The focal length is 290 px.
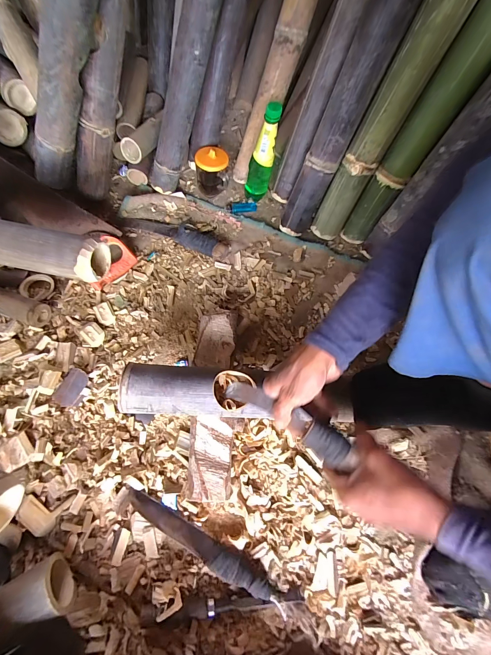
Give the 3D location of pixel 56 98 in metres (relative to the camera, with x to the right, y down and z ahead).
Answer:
(-0.329, -0.398, 0.450)

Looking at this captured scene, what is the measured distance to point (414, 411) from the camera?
0.46 metres

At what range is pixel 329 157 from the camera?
0.57m

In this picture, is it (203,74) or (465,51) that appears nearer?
(465,51)

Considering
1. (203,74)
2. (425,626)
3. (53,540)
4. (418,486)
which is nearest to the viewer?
(418,486)

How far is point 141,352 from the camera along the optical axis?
22.18 inches

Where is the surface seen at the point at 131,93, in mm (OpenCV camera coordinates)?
(-291, -590, 676)

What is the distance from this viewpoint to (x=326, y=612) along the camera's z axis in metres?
0.46

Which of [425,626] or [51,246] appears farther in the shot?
[425,626]

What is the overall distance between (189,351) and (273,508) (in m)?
0.31

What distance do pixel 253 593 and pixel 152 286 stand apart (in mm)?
564

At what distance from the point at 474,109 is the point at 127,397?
0.69m

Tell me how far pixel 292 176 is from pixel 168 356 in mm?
499

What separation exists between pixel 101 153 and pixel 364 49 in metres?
0.51

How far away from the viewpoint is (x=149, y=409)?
1.410 ft

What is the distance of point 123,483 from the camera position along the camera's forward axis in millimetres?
474

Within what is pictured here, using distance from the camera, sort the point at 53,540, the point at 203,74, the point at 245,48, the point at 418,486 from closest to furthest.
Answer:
the point at 418,486
the point at 53,540
the point at 203,74
the point at 245,48

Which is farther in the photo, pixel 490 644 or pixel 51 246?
pixel 490 644

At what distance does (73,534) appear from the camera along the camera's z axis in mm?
431

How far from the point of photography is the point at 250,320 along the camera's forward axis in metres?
0.62

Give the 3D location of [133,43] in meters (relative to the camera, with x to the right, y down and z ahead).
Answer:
(-0.314, -0.785, 0.738)

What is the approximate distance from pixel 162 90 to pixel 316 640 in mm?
1187

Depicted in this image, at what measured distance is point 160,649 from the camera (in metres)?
0.41
